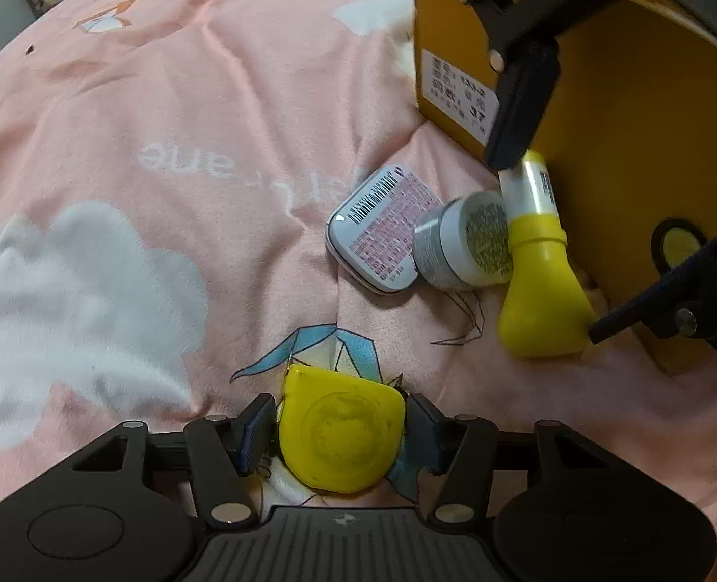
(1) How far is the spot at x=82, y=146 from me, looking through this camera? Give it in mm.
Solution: Around 134 mm.
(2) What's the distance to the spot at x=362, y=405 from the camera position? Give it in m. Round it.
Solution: It's about 0.14 m away.
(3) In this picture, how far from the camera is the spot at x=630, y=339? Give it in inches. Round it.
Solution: Estimated at 5 in.
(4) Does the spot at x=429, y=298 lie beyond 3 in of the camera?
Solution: yes
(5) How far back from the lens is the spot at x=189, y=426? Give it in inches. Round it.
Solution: About 4 in.
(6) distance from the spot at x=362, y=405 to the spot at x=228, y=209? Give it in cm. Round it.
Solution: Approximately 10 cm.
